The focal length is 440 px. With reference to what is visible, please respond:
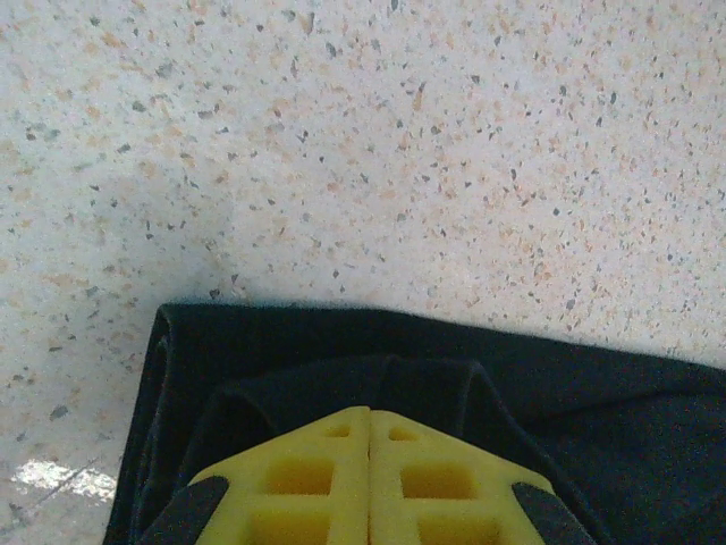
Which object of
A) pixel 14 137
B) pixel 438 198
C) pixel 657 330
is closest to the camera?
pixel 14 137

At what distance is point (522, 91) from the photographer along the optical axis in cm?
15.7

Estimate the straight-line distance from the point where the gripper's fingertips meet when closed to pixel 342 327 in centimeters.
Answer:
4.9

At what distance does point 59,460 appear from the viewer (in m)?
0.12

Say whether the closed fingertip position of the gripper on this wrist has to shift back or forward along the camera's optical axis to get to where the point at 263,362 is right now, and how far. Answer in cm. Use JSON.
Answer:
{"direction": "forward", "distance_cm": 2.9}

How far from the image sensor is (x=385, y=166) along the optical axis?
0.460 ft

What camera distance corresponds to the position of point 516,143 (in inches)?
6.25

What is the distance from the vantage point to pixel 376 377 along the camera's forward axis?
0.405ft

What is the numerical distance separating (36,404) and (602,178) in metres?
0.20

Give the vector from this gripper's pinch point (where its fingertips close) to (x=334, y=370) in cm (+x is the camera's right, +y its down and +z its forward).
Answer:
(-0.9, -0.7, 2.8)

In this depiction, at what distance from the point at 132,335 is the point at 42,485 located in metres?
0.04

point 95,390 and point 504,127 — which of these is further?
point 504,127

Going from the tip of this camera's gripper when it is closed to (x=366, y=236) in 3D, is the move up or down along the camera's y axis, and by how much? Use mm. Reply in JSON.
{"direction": "up", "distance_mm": 45}

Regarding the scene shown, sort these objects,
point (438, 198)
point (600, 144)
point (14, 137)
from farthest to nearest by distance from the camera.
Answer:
point (600, 144), point (438, 198), point (14, 137)

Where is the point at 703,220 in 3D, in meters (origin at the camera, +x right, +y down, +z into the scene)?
(0.161, -0.024, 0.206)

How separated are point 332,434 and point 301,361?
5.0 centimetres

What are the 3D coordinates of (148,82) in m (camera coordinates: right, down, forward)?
(-0.055, -0.048, 0.112)

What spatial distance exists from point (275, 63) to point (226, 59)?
0.043ft

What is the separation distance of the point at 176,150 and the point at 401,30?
77mm

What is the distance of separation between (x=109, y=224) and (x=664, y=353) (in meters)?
0.23

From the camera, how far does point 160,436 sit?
4.12 inches

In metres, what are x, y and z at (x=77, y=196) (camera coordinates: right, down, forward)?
(-0.071, -0.019, 0.109)

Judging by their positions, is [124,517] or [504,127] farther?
[504,127]

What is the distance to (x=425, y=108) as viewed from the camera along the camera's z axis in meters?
0.14

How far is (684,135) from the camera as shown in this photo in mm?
193

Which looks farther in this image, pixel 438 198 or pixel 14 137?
pixel 438 198

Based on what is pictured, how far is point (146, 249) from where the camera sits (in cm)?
11.7
